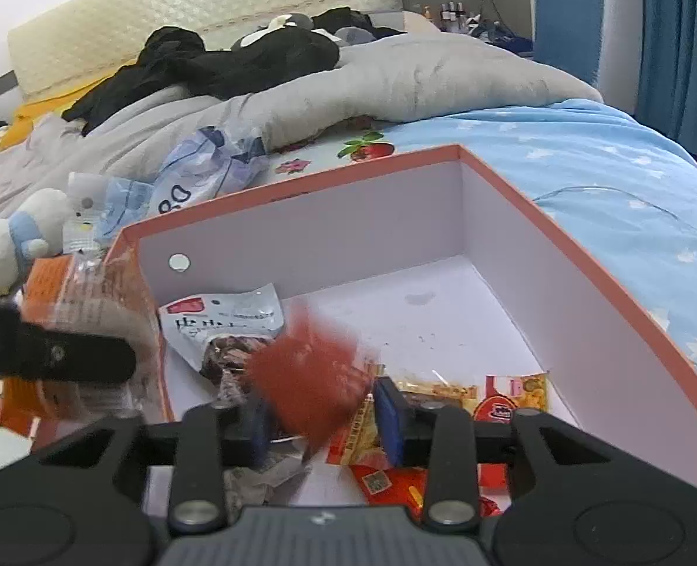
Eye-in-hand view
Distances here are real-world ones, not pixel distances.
- What's the length of the vector from the spot at pixel (681, 205) to the spot at pixel (472, 380)? No need to be exact.
- 39 cm
- Give the depth of the spot at pixel (178, 382) relative to the camera. No need to be exact.
- 34 cm
- Is the spot at pixel (472, 380) further away from the camera than the spot at pixel (66, 168)? Write 1 for yes and 0 for no.
- 0
